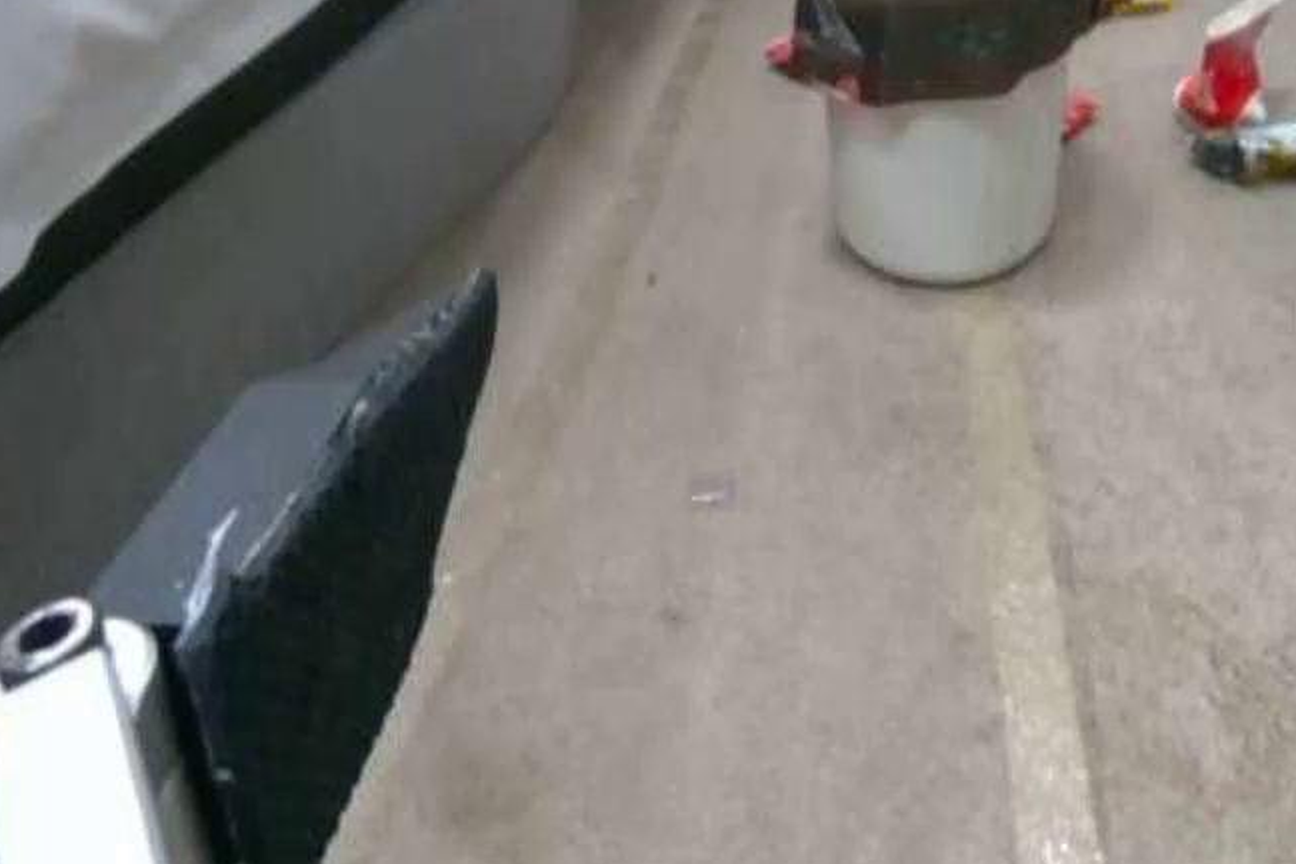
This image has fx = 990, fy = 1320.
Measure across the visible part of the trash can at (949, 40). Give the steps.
Real size ≈ 22.0 cm
Edge pixels: (801, 47), (1079, 34)
Apparent size = sqrt((1079 - 801)^2 + (47 - 34)^2) = 278 px
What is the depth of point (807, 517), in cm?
65.1
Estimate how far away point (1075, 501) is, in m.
0.639
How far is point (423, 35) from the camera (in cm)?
92.6
